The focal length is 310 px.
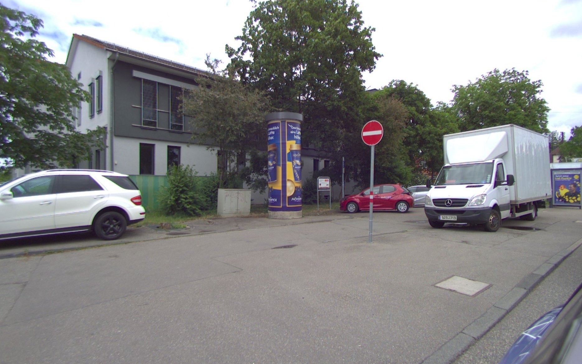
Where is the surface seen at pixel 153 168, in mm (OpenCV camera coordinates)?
(-7521, -738, 16640)

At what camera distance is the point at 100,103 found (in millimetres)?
16170

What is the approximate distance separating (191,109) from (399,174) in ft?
57.5

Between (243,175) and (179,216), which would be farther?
(243,175)

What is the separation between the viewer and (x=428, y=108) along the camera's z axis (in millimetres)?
27156

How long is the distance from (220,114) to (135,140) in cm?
609

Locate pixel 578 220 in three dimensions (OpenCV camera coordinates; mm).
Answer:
(11101, 1429, 12174)

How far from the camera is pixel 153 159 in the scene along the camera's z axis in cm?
1659

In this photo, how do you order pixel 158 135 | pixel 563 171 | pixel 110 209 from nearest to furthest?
pixel 110 209 → pixel 158 135 → pixel 563 171

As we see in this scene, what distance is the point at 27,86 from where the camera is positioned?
343 inches

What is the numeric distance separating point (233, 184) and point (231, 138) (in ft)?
12.5

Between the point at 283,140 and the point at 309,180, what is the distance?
902 cm

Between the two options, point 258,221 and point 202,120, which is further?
point 202,120

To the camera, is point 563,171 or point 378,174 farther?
point 378,174

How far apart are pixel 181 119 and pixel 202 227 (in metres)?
9.18

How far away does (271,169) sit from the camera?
12.6 meters

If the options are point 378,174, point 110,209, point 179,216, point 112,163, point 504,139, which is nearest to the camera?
point 110,209

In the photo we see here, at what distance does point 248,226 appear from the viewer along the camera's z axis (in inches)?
416

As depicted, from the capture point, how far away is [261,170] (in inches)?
691

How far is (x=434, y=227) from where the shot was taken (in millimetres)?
10542

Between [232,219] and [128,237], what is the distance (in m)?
4.01

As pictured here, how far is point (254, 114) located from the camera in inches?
521

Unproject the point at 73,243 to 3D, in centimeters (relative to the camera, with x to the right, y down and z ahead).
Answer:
(-526, 143, 735)
